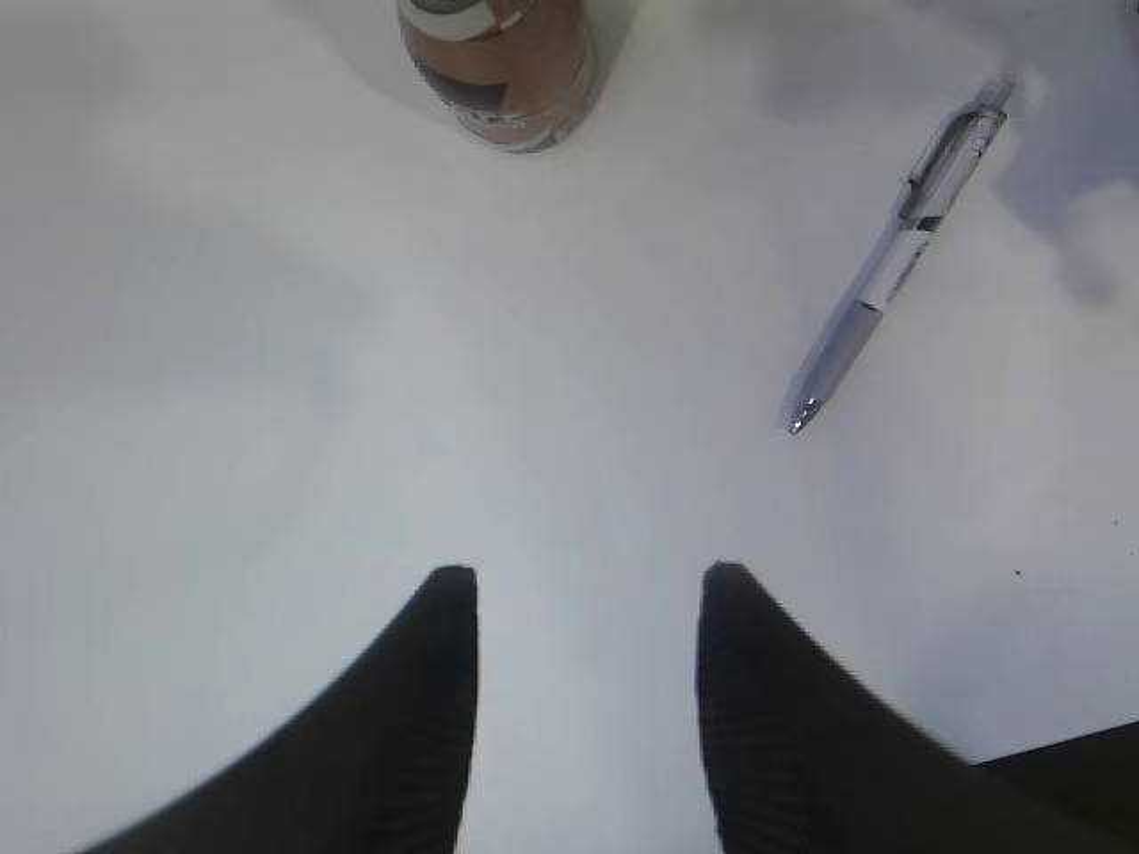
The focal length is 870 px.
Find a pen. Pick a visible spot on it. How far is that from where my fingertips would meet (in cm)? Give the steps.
Where the fingertips would meet: at (586, 628), depth ≈ 12.0 cm
Pen: at (967, 134), depth ≈ 32.1 cm
Forward = object depth - fingertip depth = 32.1 - 12.0 = 20.1 cm
Right of the fingertips ≈ 14.2 cm
Down from the fingertips ≈ -12.8 cm
Total distance = √(forward² + right² + down²) = √(20.1² + 14.2² + (-12.8)²) = 27.7 cm
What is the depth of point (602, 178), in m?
0.342
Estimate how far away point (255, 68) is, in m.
0.350
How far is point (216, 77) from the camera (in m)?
0.352
